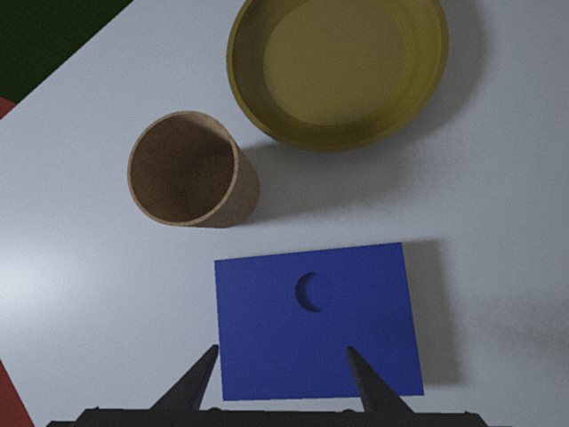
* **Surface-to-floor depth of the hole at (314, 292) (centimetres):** 0.4
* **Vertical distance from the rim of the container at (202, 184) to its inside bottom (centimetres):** 5.1
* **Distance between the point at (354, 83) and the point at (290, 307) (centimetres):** 14.1
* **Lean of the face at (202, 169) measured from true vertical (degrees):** 90
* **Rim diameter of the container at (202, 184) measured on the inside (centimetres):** 5.3
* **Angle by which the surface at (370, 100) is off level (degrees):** 0
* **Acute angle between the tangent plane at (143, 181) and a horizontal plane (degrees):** 87
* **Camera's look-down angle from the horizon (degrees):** 79
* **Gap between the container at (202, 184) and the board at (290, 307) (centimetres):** 1.9
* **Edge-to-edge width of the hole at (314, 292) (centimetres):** 2.2
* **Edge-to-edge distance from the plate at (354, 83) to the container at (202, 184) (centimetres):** 1.8
